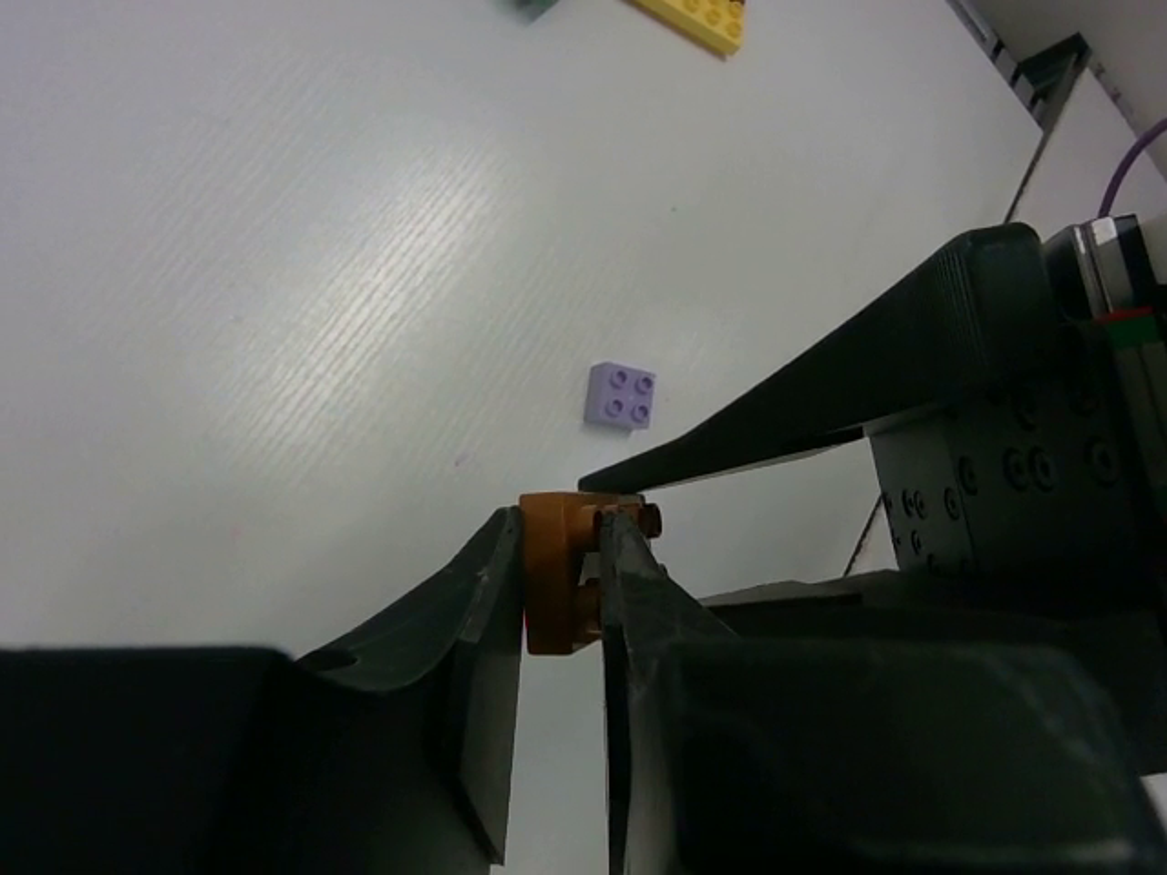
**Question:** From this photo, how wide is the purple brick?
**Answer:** A grasp on the purple brick requires a jaw opening of about 3.8 cm.

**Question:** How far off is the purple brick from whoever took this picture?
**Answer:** The purple brick sits 39.6 cm from the camera.

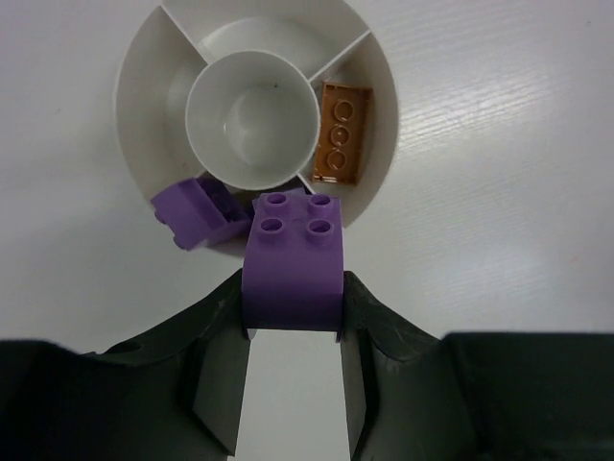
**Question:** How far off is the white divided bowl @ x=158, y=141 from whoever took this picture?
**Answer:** The white divided bowl @ x=158, y=141 sits 24.6 cm from the camera.

